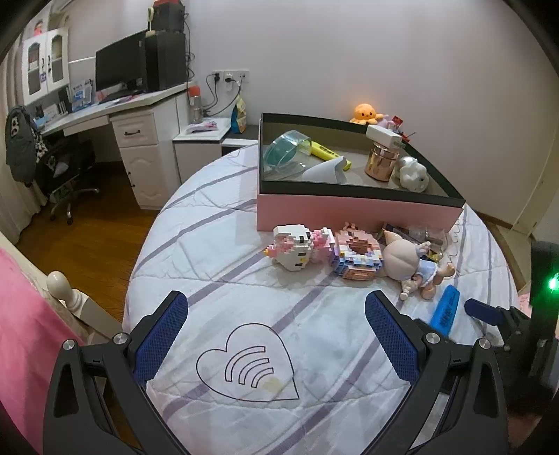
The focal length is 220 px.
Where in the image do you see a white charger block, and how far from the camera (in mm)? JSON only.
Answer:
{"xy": [383, 135], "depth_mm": 278}

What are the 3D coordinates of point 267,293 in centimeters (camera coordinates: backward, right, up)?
(-16.6, -0.6, -5.0)

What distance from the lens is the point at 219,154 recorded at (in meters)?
1.110

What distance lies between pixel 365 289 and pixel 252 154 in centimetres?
26.5

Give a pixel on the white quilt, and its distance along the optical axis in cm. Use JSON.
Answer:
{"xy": [217, 217], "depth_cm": 22.4}

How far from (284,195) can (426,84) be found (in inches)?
61.88

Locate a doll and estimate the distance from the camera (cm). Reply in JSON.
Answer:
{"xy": [409, 263], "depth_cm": 16.4}

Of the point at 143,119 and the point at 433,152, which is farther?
the point at 433,152

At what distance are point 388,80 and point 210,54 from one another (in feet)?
3.740

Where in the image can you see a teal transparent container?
(285, 151)

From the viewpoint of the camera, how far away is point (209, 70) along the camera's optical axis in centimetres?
106.1

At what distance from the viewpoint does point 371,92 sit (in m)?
1.072

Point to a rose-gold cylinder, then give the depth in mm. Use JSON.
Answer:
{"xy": [381, 161], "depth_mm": 286}

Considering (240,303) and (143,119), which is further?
(143,119)

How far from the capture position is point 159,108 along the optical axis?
83.8 cm

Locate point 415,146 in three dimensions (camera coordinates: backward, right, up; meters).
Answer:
(-1.260, 1.049, 0.622)

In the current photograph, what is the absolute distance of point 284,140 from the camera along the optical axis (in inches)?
10.31

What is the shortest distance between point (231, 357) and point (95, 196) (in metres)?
1.920

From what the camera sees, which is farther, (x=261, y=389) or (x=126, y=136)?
(x=126, y=136)

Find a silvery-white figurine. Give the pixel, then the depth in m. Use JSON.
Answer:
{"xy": [414, 173], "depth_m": 0.272}

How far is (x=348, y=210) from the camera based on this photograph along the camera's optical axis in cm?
20.4

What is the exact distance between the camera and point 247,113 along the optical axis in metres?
1.272

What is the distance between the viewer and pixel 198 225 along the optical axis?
0.695ft
